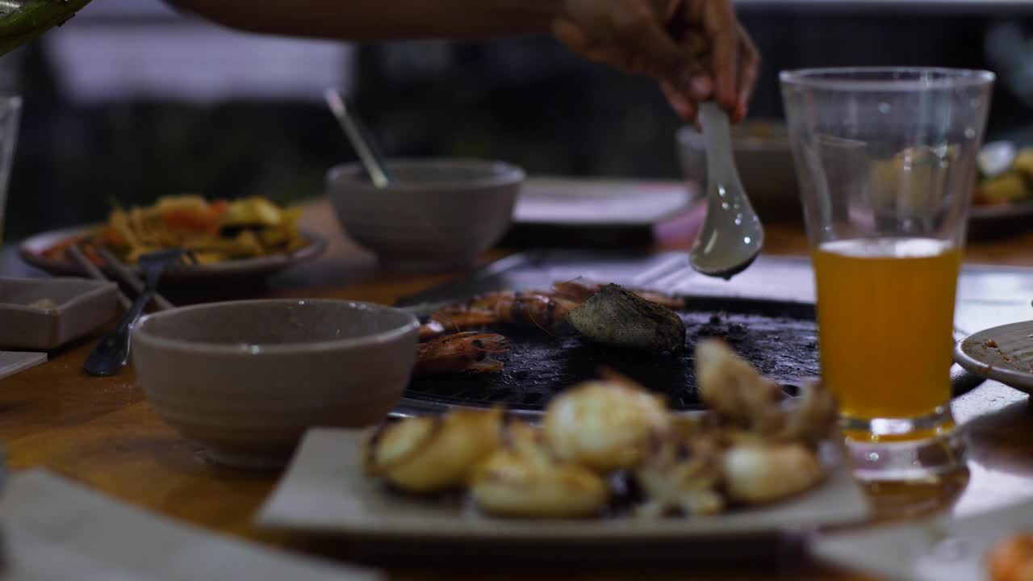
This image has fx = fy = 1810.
<question>Quick question, how long is the white rectangular plate @ (410, 519)? Tell me briefly.</question>
<answer>Judging from the image, the white rectangular plate @ (410, 519) is about 204 mm long.</answer>
<question>What's the real length of the ceramic bowl @ (271, 371), longest dimension? Tell me briefly.</question>
<answer>From one end to the other, the ceramic bowl @ (271, 371) is roughly 107 mm.</answer>
<question>Work out how long the glass of beer @ (888, 248) is. Tell me briefly.</question>
<answer>Tip to tip, the glass of beer @ (888, 248) measures about 161 mm.</answer>
<question>How long is it, the plate of stir-fried noodles @ (185, 228)? Tell me briefly.</question>
<answer>The physical length of the plate of stir-fried noodles @ (185, 228) comes to roughly 188 mm.</answer>
<question>What's the camera depth reading for the glass of beer @ (888, 248)? Tell me briefly.</question>
<answer>The camera is separated from the glass of beer @ (888, 248) by 708 mm.</answer>
